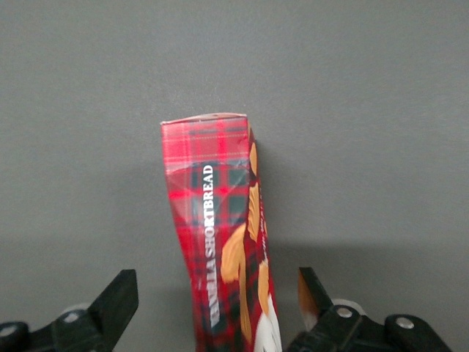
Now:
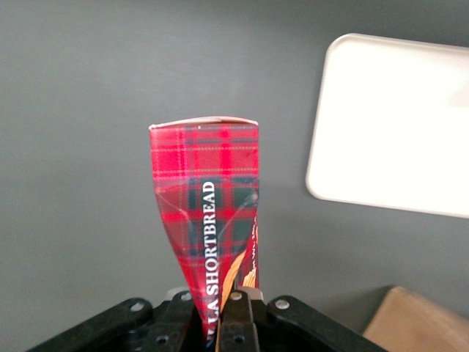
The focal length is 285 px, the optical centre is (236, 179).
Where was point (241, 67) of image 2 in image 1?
out of view
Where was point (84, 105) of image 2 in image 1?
[131, 85]
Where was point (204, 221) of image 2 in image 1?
moved
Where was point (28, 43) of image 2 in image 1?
out of view
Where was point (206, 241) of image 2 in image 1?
moved
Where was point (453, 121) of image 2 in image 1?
out of view
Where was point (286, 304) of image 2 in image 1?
on the gripper
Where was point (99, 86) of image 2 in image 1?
[157, 45]
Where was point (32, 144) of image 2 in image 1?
[35, 175]
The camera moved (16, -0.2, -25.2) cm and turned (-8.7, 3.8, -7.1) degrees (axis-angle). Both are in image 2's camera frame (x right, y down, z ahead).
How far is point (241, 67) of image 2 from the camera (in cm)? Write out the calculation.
Match in image 1: out of view, so can't triangulate
Estimated depth ≈ 45.8 cm
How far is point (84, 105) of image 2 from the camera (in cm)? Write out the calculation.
Match in image 1: (131, 85)
Lens distortion: small
Corrected for the turn = (131, 85) rotated by (8.7, -3.8, 7.1) degrees = (117, 16)
Disparity in y = 16 - 105 = -89 px
Pixels from centre = 16 - 179 = -163 px
Depth = (focal length · move down - pixels from centre · move ahead) / disparity = (285 · (-0.2) - (-163) · (-25.2)) / (-89) = (-57 - 4107.6) / (-89) = -4164.6 / (-89) = 46.8 cm
